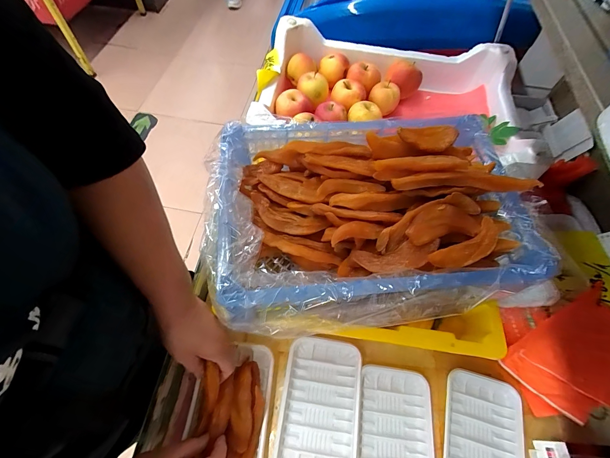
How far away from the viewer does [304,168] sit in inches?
18.36

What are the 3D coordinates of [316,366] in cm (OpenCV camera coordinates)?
(1.7, 21.2, 46.0)

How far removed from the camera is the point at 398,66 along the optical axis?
0.627m

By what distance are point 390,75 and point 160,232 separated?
567 mm

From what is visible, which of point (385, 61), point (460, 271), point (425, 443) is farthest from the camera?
point (385, 61)

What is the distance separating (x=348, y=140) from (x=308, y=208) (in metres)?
0.128

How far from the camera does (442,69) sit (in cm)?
63.8

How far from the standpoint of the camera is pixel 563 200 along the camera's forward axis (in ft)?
1.889

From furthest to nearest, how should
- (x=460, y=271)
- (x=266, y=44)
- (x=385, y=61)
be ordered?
(x=266, y=44), (x=385, y=61), (x=460, y=271)

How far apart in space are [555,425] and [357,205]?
435mm

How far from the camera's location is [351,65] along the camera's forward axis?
644 mm

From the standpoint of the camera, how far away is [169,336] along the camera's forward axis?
0.344 m

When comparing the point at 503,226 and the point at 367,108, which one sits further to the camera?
the point at 367,108

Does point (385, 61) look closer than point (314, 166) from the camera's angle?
No

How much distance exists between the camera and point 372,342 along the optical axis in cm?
49.0

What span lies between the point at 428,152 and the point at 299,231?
0.678ft

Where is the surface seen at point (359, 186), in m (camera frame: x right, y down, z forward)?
(0.080, -0.061, 0.432)

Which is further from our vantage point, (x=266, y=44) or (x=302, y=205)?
(x=266, y=44)

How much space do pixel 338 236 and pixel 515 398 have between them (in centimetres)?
35.8

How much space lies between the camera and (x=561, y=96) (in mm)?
595

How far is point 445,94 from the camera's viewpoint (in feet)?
2.189

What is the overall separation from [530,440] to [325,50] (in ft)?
2.625

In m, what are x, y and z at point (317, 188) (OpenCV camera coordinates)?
(0.018, -0.059, 0.439)
